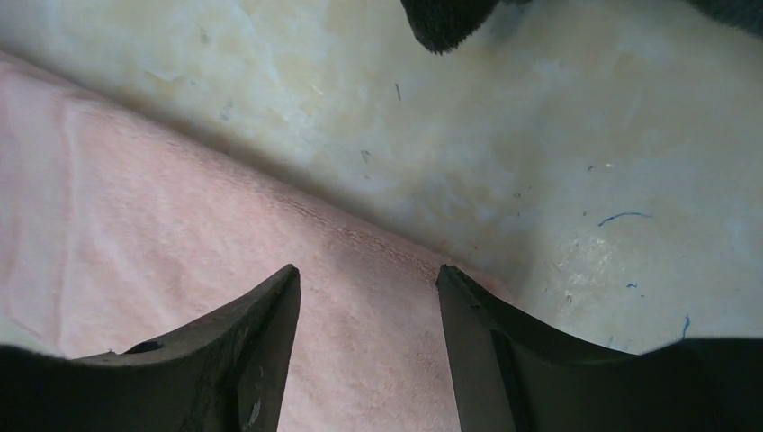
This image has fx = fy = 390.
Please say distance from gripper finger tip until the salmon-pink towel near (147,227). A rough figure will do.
The salmon-pink towel near (147,227) is 13 centimeters away.
